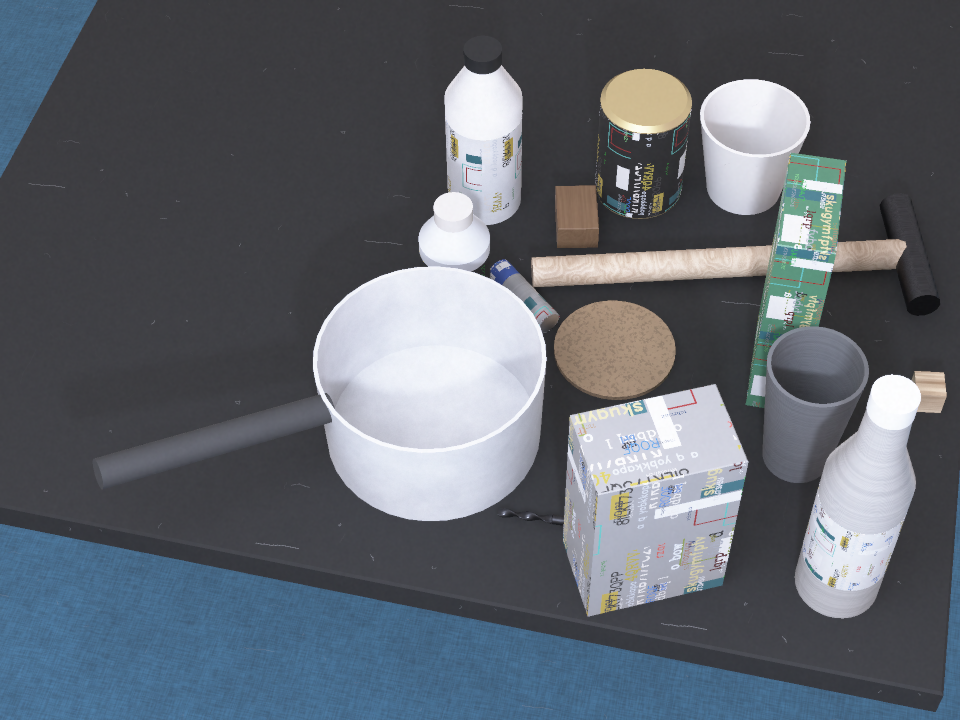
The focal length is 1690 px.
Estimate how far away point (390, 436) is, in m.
1.296
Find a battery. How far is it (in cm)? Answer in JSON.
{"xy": [526, 293], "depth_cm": 135.8}
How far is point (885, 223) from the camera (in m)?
1.408
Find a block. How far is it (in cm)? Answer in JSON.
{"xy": [576, 216], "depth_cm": 140.2}
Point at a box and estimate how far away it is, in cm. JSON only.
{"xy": [651, 498], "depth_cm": 109.6}
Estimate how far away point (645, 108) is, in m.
1.358
